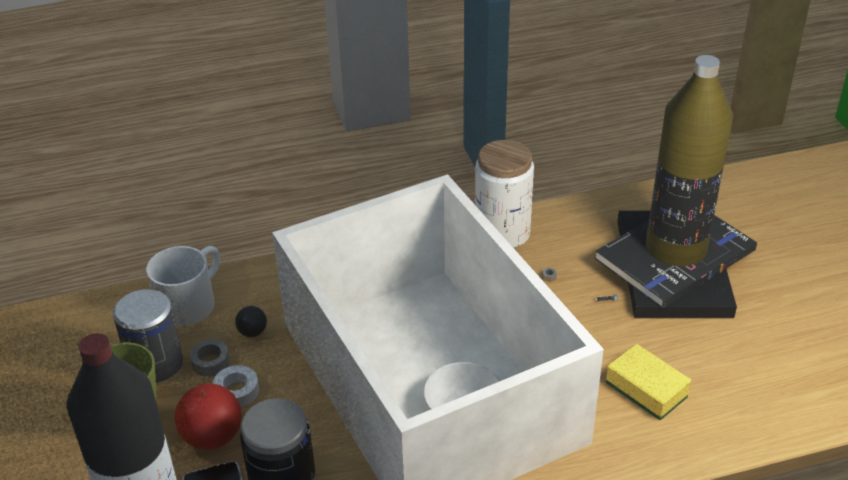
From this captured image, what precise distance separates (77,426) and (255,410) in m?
0.24

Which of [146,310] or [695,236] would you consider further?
[695,236]

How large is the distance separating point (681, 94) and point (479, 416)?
0.51m

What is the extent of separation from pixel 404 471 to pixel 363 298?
0.40 metres

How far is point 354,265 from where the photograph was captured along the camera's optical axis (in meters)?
1.55

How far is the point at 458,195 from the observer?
59.60 inches

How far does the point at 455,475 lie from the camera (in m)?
1.30

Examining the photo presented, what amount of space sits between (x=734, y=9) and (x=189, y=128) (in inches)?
73.79

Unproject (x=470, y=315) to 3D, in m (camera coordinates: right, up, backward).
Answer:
(0.065, -0.106, -1.576)

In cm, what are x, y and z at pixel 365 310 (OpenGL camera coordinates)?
(-8.3, -10.0, -158.7)

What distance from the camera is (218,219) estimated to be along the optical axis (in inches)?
118.22

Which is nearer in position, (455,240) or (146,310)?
(146,310)

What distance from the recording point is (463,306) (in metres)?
1.59

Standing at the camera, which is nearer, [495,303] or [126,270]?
[495,303]

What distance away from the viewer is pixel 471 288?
1568 millimetres

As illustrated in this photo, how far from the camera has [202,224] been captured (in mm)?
2988

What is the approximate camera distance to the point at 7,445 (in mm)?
1417
